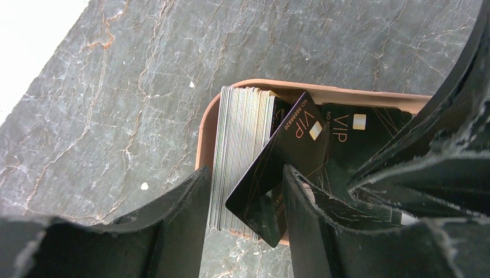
Does the extended centerline of the gripper come within 1 in of the tan tray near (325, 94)? Answer in JSON.
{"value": false}
What's the camera's distance to the tan tray? [inches] Answer in JSON.
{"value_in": 6.3}
